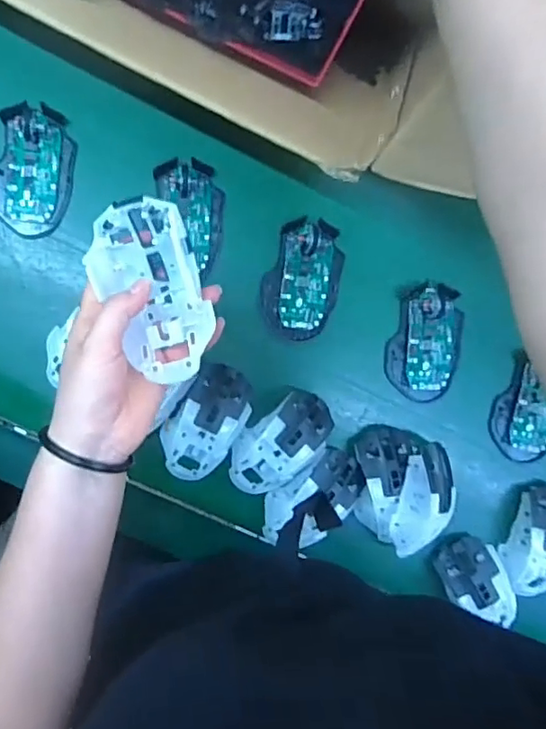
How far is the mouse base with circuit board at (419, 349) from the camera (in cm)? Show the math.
Opposite edges: (439, 282), (410, 400)
Real size: about 12.2 cm
Size in the image = sqrt((439 - 410)^2 + (400 - 282)^2) = 122 px
Focal length: about 570 px
Depth = focal length * real size / size in the image = 570 * 12.2 / 122 = 57.0 cm
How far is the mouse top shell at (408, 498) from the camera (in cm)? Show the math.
Opposite edges: (400, 428), (400, 557)
Real size: about 12.7 cm
Size in the image = 557 - 428 = 129 px
Depth = focal length * real size / size in the image = 570 * 12.7 / 129 = 56.1 cm
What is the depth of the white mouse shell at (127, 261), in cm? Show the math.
Opposite edges: (117, 202), (180, 383)
Real size: about 12.4 cm
Size in the image = sqrt((180 - 117)^2 + (383 - 202)^2) = 192 px
Depth = focal length * real size / size in the image = 570 * 12.4 / 192 = 36.8 cm
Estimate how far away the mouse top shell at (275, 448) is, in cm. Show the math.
Opposite edges: (234, 485), (326, 405)
Real size: about 12.0 cm
Size in the image = sqrt((326 - 234)^2 + (485 - 405)^2) = 122 px
Depth = focal length * real size / size in the image = 570 * 12.0 / 122 = 56.1 cm
